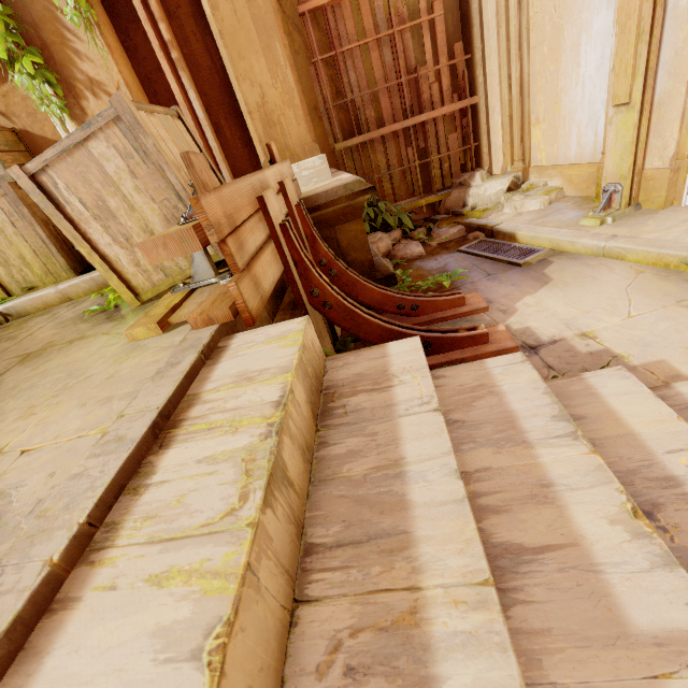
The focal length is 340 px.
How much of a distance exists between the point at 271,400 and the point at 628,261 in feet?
12.4

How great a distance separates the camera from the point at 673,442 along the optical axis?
133cm

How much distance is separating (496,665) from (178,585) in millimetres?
633

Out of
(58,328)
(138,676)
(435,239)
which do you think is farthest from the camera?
(435,239)

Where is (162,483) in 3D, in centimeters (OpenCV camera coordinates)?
(-50, 39, 96)

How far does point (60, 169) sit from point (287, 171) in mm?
1719

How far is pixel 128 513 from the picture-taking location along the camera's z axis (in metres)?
0.90

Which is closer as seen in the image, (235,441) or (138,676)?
(138,676)

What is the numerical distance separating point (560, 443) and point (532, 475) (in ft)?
0.58

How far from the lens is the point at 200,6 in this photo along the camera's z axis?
3.43 meters

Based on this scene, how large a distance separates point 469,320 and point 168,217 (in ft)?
8.48

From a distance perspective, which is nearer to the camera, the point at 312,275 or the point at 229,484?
the point at 229,484

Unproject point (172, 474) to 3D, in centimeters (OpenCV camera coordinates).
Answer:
(-49, 37, 97)

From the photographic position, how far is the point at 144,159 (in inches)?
80.0

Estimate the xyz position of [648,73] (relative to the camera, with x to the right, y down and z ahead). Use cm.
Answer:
(288, -256, 325)

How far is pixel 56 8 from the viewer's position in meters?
3.07

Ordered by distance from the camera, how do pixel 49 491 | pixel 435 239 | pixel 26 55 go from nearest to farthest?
pixel 49 491 < pixel 26 55 < pixel 435 239

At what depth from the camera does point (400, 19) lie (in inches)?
186

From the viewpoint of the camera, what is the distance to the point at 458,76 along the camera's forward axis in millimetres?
5047

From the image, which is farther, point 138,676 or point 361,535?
point 361,535

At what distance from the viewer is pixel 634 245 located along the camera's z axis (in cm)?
319

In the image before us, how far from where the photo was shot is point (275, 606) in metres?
0.76

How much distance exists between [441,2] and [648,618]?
6.51 metres
